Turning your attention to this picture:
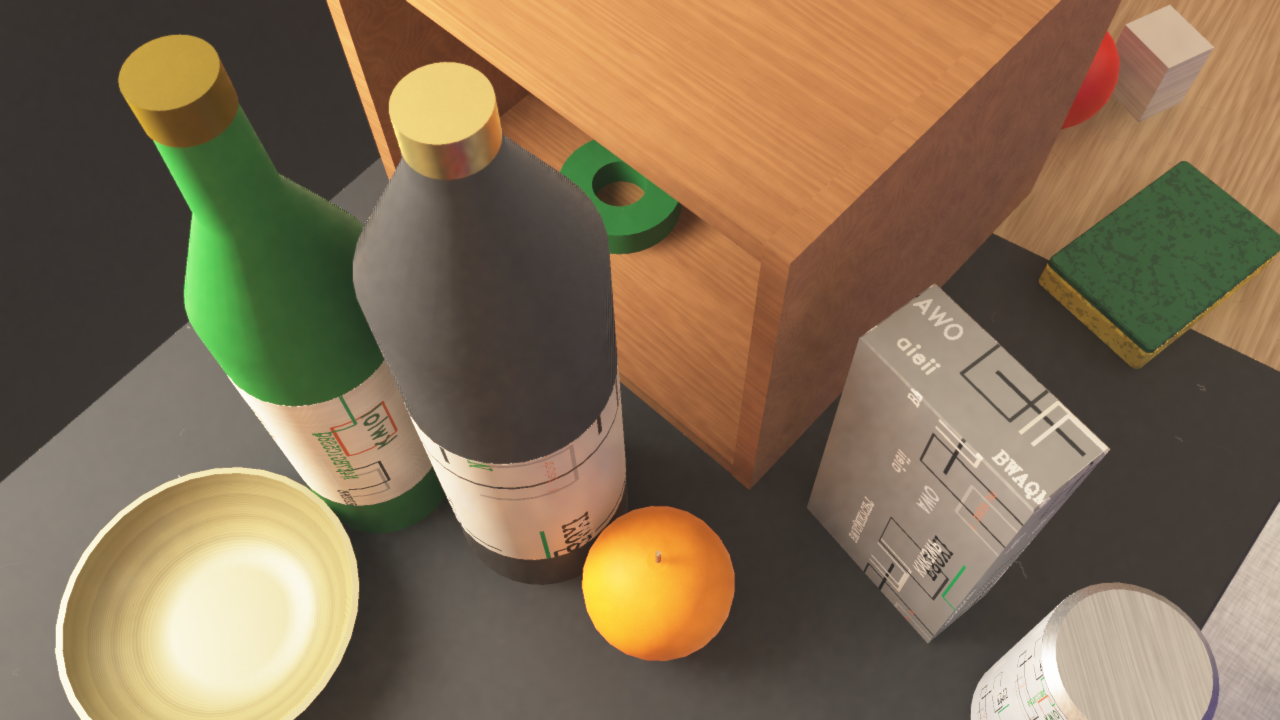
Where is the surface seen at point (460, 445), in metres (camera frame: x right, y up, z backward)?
(-0.067, -0.032, -0.426)

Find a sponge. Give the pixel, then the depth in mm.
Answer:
(1160, 263), 627 mm

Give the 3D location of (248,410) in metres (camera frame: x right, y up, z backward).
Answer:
(-0.215, -0.028, -0.622)

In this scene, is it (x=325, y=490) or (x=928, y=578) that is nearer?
(x=928, y=578)

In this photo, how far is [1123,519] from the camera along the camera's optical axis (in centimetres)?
58.3

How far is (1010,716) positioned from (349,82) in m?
0.74

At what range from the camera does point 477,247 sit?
344 mm

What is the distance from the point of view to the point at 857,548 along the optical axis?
561 millimetres

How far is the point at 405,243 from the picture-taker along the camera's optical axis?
34.9 cm

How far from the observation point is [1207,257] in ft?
2.06

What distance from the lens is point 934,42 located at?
0.45 meters

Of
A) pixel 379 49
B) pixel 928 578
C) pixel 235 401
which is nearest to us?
pixel 928 578

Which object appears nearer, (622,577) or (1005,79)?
(1005,79)

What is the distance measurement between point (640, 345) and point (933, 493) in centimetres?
21.5

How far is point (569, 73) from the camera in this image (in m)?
0.45

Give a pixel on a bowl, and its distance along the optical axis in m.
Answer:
(209,603), 0.567 m

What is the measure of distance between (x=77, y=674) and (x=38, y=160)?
0.39m

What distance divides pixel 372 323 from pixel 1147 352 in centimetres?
42.7

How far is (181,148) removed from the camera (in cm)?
35.0
